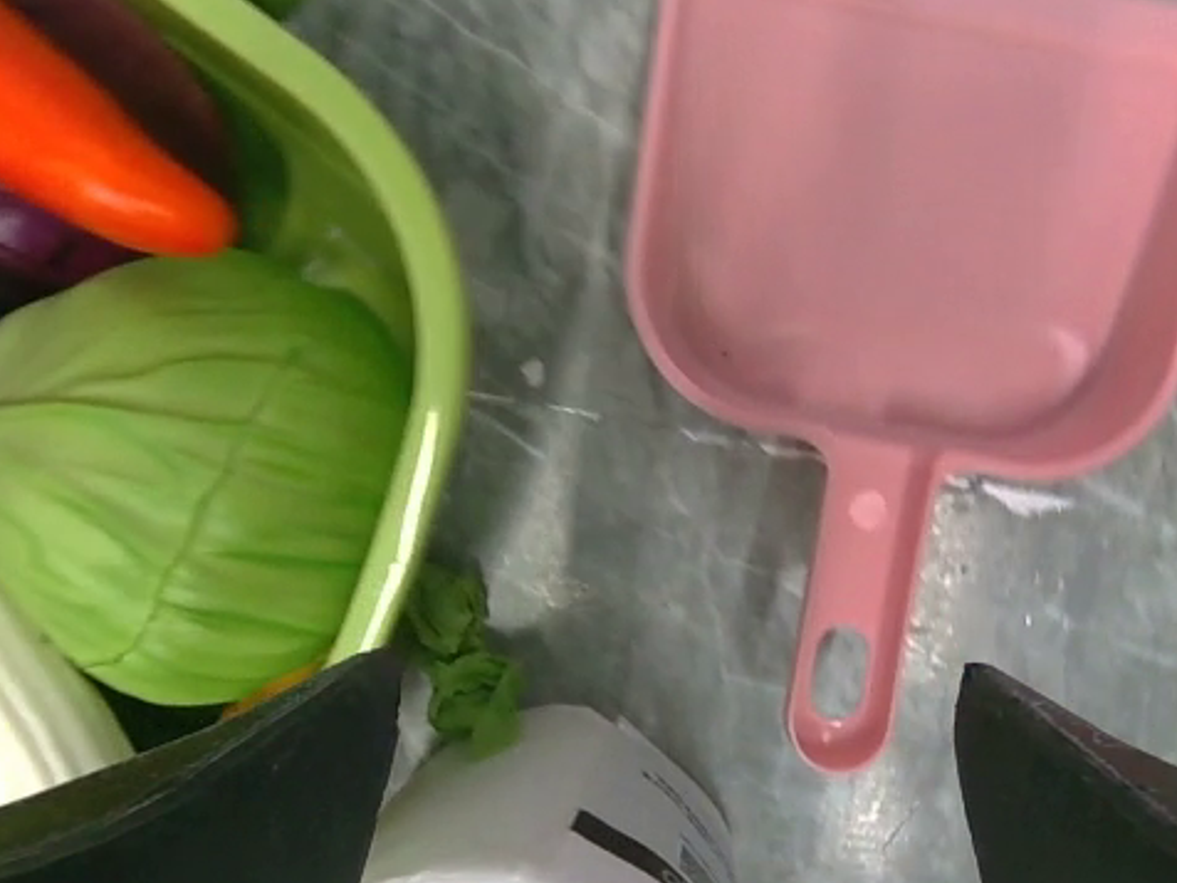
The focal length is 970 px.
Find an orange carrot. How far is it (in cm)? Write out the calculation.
Location: (11, 105)
Endpoints: (6, 187), (97, 85)
Size in pixels = sqrt((97 - 6)^2 + (187 - 85)^2) = 137 px
Physical size: about 2.3 cm
Depth = focal length * physical size / size in pixels = 970 * 2.3 / 137 = 16.3 cm
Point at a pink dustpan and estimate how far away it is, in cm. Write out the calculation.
Location: (928, 199)
Endpoints: (642, 335), (1167, 405)
Size in pixels = sqrt((1167 - 642)^2 + (405 - 335)^2) = 530 px
Physical size: about 12.9 cm
Depth = focal length * physical size / size in pixels = 970 * 12.9 / 530 = 23.6 cm
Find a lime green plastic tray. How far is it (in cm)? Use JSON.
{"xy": [339, 218], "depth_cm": 25.1}
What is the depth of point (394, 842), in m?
0.197
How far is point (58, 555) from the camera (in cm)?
17.6
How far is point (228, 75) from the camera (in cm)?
21.3
